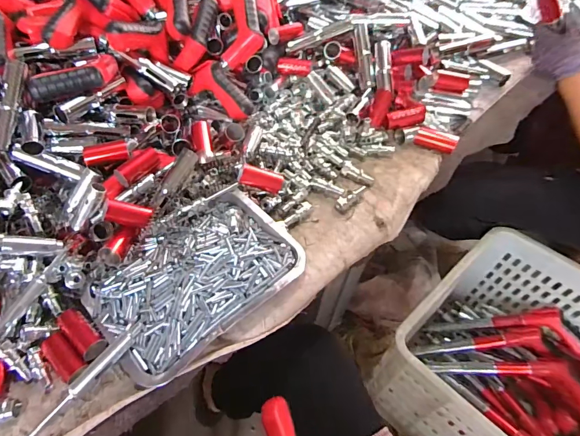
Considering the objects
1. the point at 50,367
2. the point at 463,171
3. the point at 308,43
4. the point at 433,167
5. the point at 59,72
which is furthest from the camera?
the point at 463,171

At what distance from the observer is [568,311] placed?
37.43 inches

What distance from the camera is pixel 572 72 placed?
81.9 cm

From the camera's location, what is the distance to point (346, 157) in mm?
634

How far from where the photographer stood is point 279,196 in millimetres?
570

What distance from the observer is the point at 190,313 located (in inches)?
17.25

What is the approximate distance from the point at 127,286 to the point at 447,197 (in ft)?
2.465

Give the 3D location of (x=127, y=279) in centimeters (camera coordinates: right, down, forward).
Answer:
(-20.4, 7.7, 44.6)

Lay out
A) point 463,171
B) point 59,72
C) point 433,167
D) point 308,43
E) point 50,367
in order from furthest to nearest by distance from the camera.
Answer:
point 463,171 > point 308,43 > point 433,167 > point 59,72 > point 50,367

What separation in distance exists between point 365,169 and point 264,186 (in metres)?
0.191

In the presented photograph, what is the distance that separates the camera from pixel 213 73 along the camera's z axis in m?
0.626

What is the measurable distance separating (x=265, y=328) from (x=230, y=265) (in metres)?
0.088

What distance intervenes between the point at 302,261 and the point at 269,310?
74mm

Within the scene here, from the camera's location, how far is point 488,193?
2.950 feet

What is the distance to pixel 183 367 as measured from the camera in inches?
16.07

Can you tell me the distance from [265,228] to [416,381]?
46.4 centimetres

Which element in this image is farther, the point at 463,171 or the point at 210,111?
the point at 463,171

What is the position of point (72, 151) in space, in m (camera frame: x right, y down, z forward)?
(-0.340, -0.104, 0.542)

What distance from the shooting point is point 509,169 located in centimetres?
89.0

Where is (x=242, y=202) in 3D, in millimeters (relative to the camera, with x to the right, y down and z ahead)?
(-73, -22, 541)

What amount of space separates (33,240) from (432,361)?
3.129 feet

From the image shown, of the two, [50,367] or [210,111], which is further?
[210,111]

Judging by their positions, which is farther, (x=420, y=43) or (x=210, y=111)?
(x=420, y=43)
